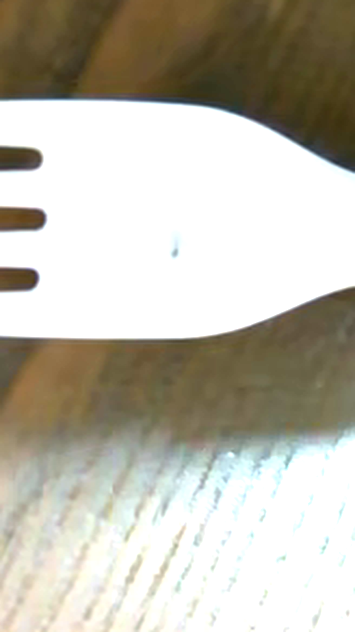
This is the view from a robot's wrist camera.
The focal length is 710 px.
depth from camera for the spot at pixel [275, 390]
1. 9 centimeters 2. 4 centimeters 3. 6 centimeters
1. 9 centimeters
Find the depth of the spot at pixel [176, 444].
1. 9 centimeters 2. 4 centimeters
1. 9 centimeters
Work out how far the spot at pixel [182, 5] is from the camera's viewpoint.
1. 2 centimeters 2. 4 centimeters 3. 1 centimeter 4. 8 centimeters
4. 8 centimeters
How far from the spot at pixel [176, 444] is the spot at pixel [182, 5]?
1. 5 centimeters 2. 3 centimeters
1. 5 centimeters
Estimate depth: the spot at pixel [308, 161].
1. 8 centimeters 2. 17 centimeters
1. 8 centimeters
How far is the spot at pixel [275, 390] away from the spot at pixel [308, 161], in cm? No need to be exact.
3 centimeters
